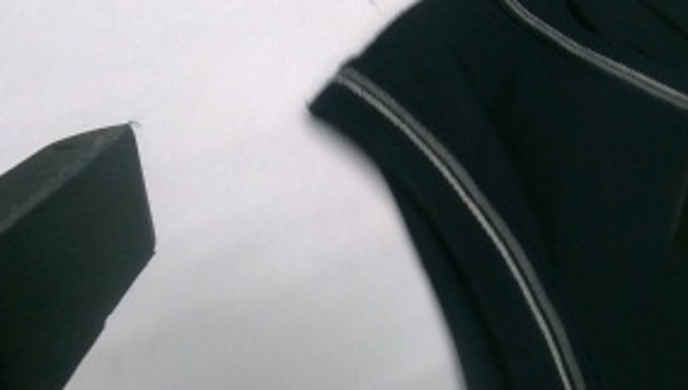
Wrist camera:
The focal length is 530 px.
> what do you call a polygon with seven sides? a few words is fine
a heptagon
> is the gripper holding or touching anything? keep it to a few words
nothing that can be seen
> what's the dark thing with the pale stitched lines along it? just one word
clothing
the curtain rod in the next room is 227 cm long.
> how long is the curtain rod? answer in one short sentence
the curtain rod is 227 cm long.
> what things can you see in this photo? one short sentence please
there's a dark garment with light stitching on a white surface, plus a dark gripper finger.
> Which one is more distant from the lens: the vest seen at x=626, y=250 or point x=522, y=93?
point x=522, y=93
